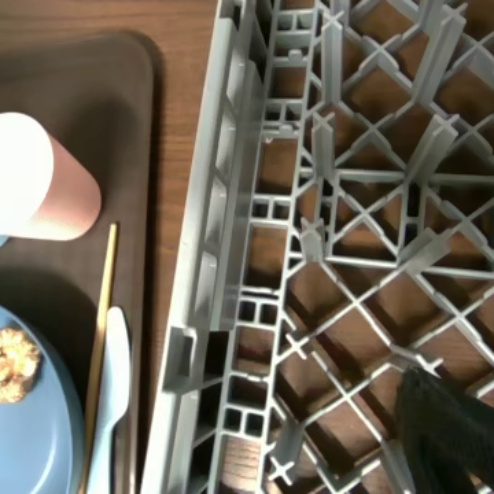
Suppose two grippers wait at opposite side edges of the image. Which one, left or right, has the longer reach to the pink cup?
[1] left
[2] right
2
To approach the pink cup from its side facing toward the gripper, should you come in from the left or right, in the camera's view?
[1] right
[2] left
1
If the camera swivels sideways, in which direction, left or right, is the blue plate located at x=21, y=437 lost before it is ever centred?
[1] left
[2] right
2
